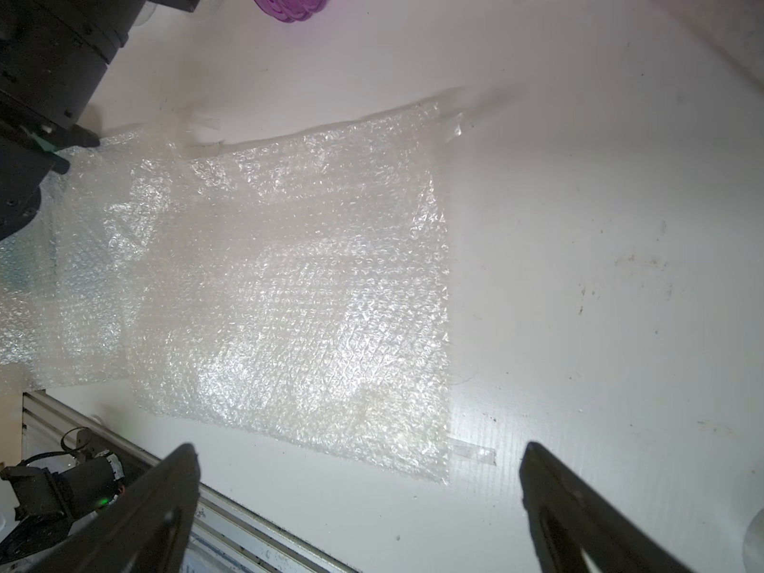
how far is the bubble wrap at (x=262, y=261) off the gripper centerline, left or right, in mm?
That's 96 millimeters to the left.
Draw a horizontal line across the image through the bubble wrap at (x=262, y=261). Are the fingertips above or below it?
The fingertips appear below the bubble wrap at (x=262, y=261) in the image.
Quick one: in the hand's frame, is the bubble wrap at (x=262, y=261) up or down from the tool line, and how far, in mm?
Move the gripper 46 millimeters down.
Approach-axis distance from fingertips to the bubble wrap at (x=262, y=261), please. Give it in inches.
Still 10.0 inches.
